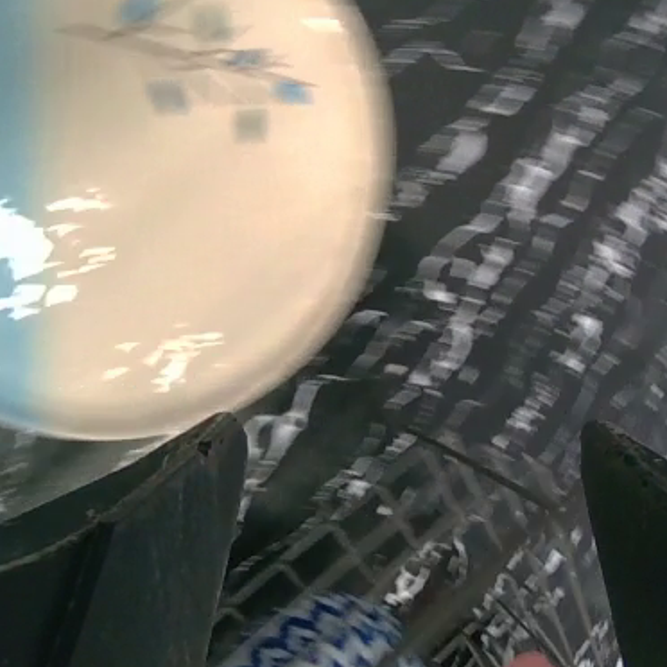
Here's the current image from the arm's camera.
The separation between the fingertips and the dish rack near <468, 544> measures 36 cm.
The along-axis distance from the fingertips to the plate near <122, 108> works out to 14 cm.
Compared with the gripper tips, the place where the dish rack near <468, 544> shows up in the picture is lower.
